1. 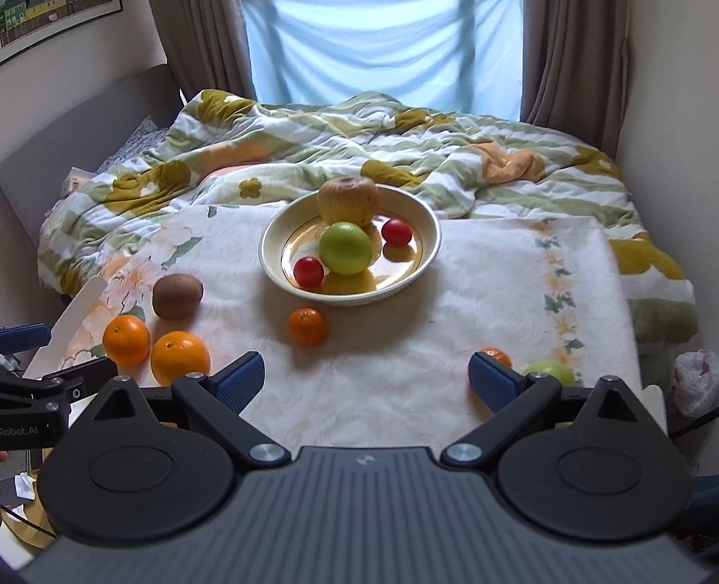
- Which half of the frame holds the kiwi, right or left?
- Left.
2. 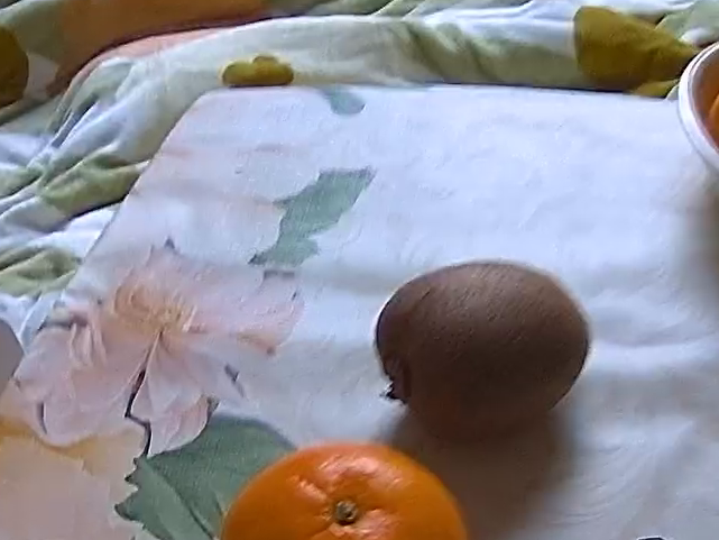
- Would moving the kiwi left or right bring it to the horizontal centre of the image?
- Left.
